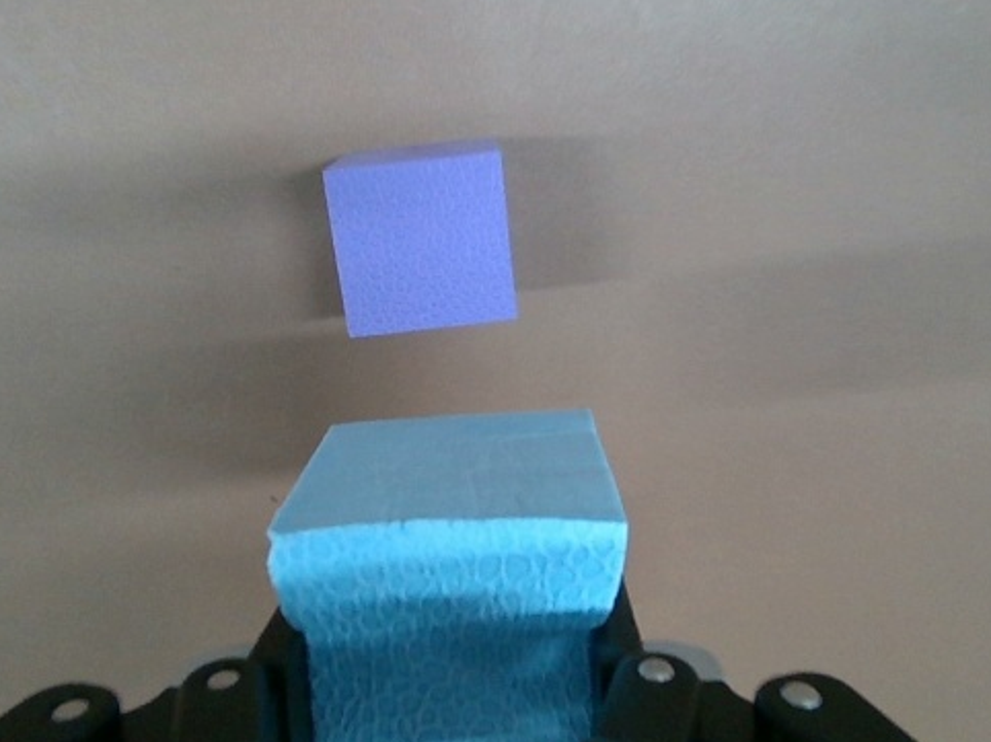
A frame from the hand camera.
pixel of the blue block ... x=449, y=609
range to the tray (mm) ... not in the image
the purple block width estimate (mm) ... 59
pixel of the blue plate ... not in frame
